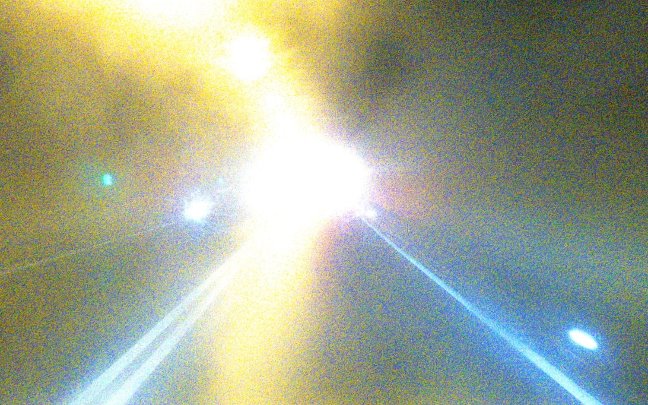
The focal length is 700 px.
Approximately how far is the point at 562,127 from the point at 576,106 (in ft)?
1.57

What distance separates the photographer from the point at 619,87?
842 centimetres

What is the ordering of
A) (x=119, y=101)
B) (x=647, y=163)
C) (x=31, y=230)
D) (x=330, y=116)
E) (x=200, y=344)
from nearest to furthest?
1. (x=200, y=344)
2. (x=647, y=163)
3. (x=31, y=230)
4. (x=119, y=101)
5. (x=330, y=116)

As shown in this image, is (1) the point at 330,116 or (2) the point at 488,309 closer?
(2) the point at 488,309

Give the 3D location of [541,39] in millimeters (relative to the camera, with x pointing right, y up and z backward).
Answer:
(3471, 2472, -11025)

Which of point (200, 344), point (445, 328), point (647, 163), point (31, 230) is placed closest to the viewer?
point (200, 344)

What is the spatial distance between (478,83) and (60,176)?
1093 cm

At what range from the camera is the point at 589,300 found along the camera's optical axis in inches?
322

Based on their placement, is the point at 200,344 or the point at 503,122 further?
the point at 503,122

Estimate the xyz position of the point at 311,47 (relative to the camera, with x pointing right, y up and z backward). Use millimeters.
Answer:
(-350, 4175, -19603)

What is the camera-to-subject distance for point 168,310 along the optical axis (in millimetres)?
8467

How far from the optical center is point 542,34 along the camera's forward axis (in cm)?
1101

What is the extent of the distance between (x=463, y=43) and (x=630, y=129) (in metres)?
7.58

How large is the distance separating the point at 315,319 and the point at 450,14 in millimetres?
9041

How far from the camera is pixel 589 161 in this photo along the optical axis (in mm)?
9539

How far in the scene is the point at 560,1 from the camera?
9812 millimetres

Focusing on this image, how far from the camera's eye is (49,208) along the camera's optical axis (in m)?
17.3

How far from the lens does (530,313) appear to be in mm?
7487

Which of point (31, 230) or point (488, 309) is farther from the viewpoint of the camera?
point (31, 230)

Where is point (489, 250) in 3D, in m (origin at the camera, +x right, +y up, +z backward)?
(3.30, -0.91, -13.90)

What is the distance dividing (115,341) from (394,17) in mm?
11252

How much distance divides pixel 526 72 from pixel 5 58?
1037cm

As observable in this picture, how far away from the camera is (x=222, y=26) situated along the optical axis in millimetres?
16923
